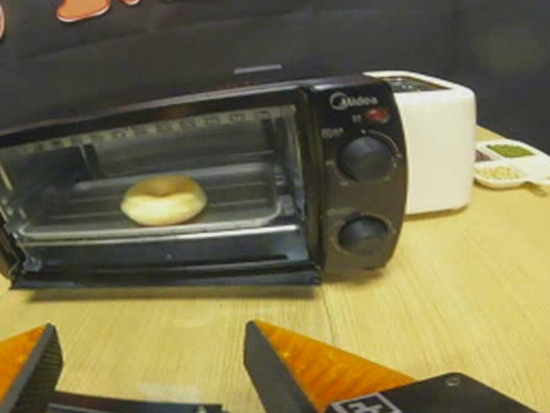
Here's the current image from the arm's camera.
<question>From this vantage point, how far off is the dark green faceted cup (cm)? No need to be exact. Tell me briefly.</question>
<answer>I can't find the dark green faceted cup in this picture.</answer>
